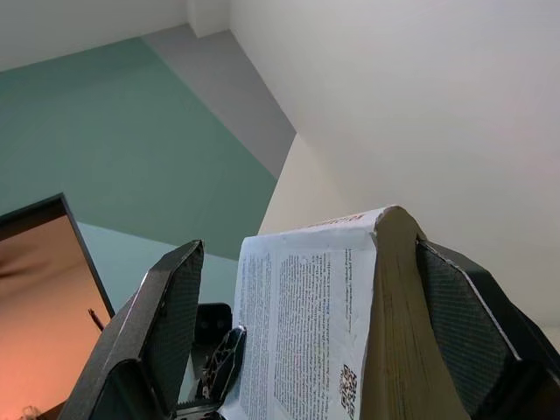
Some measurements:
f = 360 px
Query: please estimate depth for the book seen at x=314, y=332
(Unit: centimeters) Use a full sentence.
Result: The book seen at x=314, y=332 sits 13.9 centimetres from the camera.
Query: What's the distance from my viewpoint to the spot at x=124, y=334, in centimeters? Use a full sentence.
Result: The distance from the camera to the spot at x=124, y=334 is 6.8 centimetres.
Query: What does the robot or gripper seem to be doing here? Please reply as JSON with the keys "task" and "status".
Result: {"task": "handling a book with the gripper", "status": "the book is between the gripper's fingers"}
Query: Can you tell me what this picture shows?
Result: A worn paperback book sits between two black gripper fingers, with a wall painted in green, grey and pale blue shapes behind it and an orange screen or panel with a dark frame at the left.
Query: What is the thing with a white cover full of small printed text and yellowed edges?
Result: It's a thick paperback book.
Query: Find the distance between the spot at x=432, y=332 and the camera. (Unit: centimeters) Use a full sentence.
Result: From the lens, the spot at x=432, y=332 is about 9.8 centimetres away.
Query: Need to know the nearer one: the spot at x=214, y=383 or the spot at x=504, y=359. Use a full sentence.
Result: Of the spot at x=214, y=383 and the spot at x=504, y=359, the lower depth value goes to the spot at x=504, y=359.
